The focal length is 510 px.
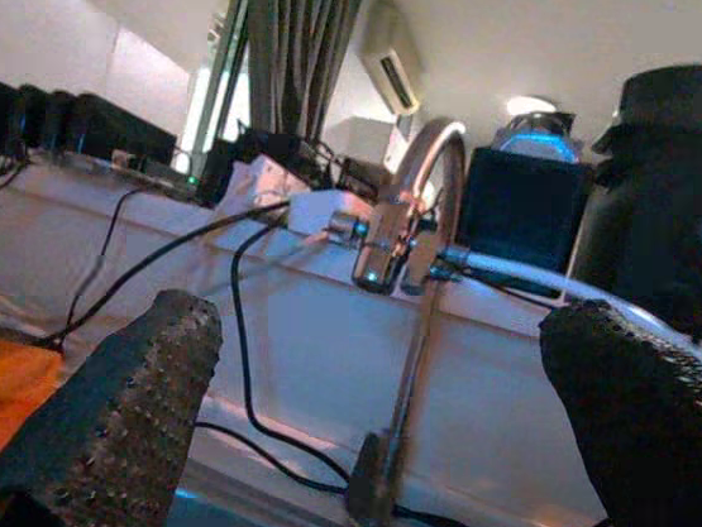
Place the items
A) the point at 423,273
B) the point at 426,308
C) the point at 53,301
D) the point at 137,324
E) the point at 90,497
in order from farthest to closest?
the point at 53,301 → the point at 426,308 → the point at 423,273 → the point at 137,324 → the point at 90,497

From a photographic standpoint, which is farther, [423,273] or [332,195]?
[332,195]

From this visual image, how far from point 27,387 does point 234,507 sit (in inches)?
8.04

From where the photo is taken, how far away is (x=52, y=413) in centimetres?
6.2

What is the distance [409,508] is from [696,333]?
28.6 cm

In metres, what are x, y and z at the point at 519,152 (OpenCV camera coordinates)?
(0.187, -0.123, 0.567)

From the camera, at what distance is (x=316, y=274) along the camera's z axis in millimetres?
488

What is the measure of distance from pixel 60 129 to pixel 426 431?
24.68 inches

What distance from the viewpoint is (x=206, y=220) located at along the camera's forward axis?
0.527 metres

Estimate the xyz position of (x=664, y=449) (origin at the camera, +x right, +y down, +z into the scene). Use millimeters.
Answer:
(44, 26, 70)

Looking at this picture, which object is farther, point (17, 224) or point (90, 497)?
point (17, 224)

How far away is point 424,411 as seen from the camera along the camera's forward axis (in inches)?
18.46

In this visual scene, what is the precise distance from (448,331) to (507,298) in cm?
6.0

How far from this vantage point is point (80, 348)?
573 mm

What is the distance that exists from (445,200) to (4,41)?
93.6 cm

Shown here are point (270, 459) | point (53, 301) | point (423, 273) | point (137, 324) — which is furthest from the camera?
point (53, 301)

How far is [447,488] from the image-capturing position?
46.5 centimetres

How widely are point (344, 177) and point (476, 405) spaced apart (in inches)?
10.10

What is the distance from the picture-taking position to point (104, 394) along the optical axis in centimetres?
6.4

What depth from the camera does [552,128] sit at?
2.229 ft

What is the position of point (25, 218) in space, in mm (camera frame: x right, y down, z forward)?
(-403, -56, 626)

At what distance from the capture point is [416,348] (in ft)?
1.386
